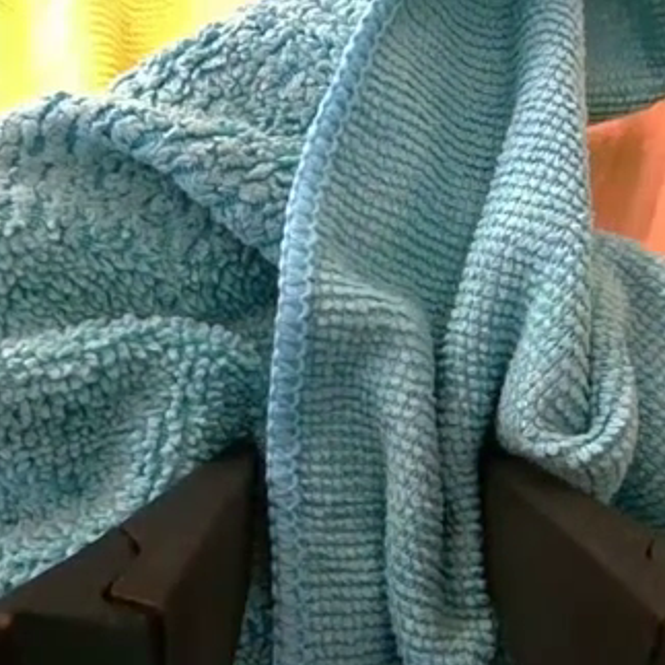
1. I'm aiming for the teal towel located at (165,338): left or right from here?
The answer is left.
